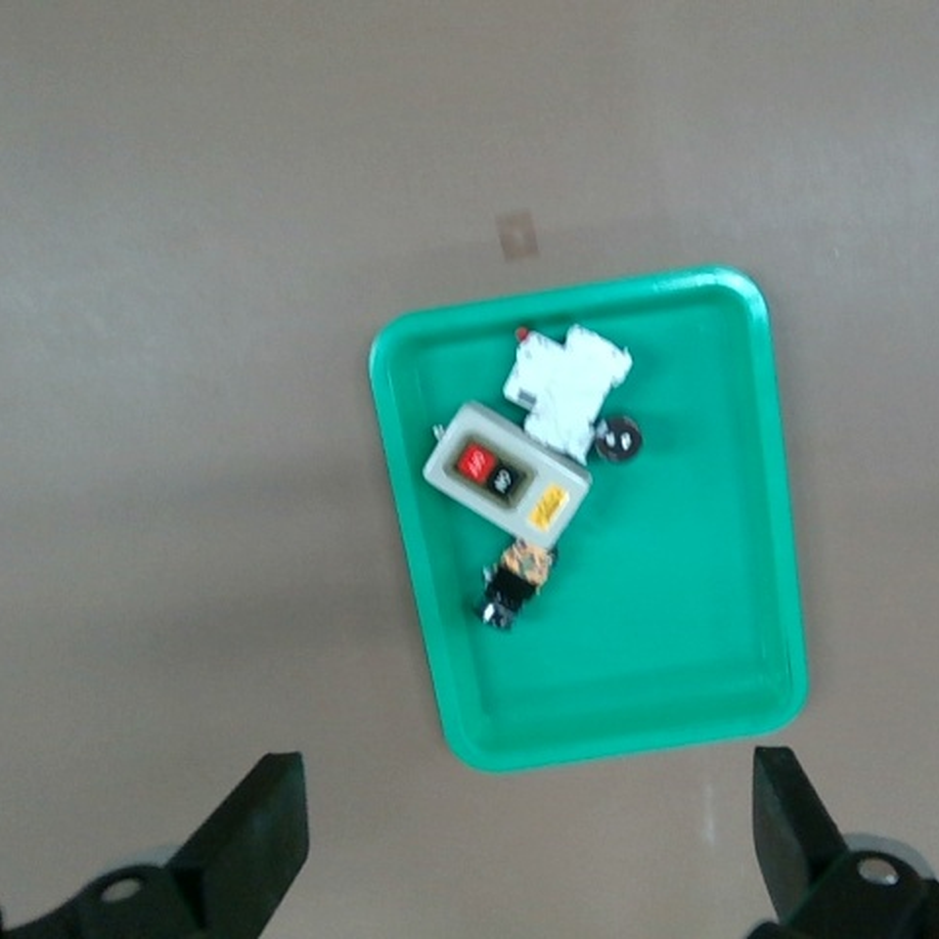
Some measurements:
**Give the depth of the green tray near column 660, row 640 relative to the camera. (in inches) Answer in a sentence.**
From the viewpoint of this photo, the green tray near column 660, row 640 is 22.1 inches away.

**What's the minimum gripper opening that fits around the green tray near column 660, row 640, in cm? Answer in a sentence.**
The physical width of the green tray near column 660, row 640 comes out to 26.2 centimeters.

